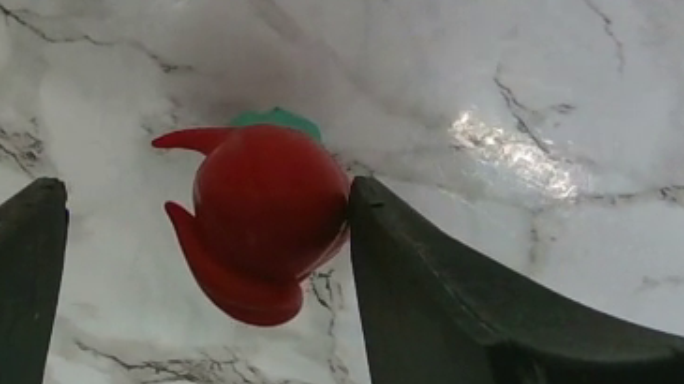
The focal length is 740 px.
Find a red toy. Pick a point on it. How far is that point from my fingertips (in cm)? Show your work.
Where the fingertips would meet: pixel (205, 196), depth ~ 14.9 cm
Red toy: pixel (265, 225), depth ~ 14.2 cm
Forward = object depth - fingertip depth = 14.2 - 14.9 = -0.7 cm
Right of the fingertips ~ 1.2 cm
Down from the fingertips ~ 0.5 cm
Distance = sqrt(forward**2 + right**2 + down**2) = sqrt((-0.7)**2 + 1.2**2 + 0.5**2) = 1.5 cm
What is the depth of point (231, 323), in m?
0.213
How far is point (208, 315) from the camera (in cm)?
21.3
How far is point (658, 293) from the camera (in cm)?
18.5
